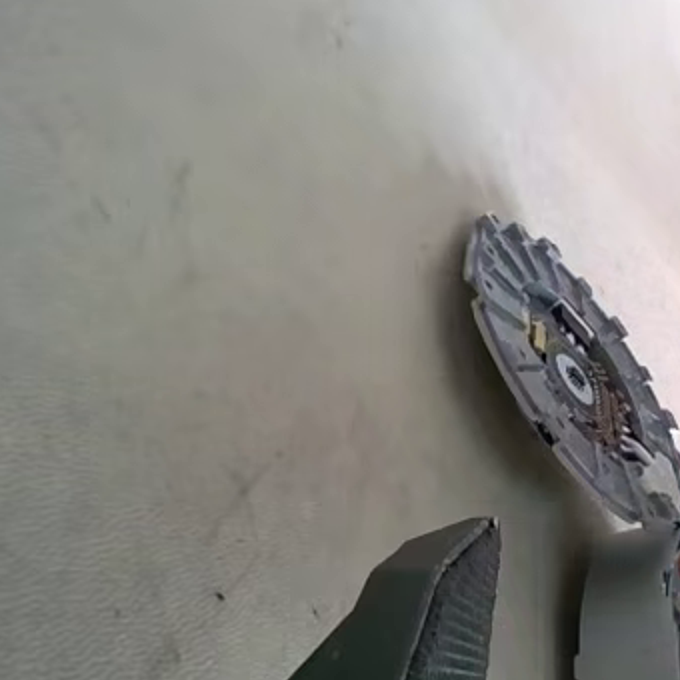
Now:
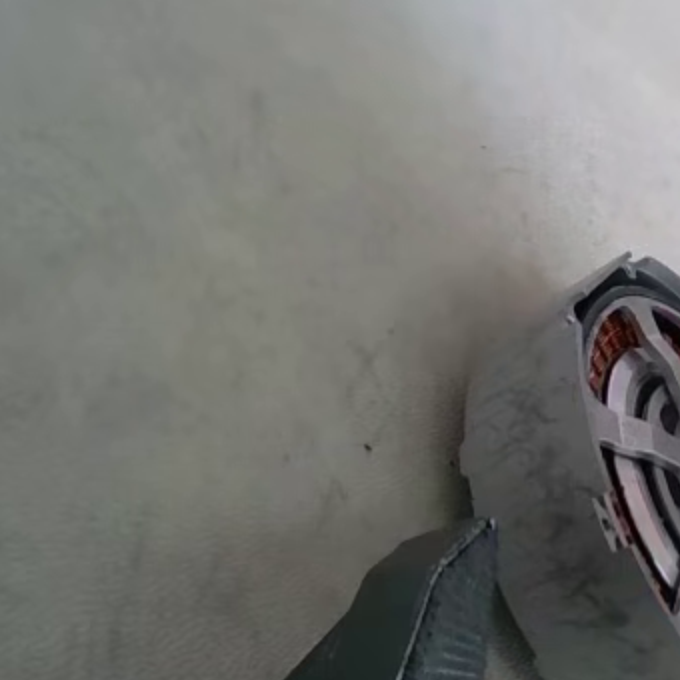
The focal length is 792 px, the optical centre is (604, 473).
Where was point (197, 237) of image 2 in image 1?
[71, 333]
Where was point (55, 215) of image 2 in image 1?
out of view
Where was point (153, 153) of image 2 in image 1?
[41, 227]
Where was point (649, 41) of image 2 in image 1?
[615, 146]
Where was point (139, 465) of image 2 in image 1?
out of view
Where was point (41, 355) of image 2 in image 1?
out of view
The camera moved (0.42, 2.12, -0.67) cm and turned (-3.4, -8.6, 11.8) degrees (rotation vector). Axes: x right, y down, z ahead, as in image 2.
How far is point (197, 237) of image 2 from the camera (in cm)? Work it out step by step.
Same point in image 1: (71, 333)
Lens distortion: too large to triangulate
Depth ≈ 10.3 cm
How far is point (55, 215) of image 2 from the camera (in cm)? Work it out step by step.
Same point in image 1: out of view, so can't triangulate
Depth ≈ 8.8 cm
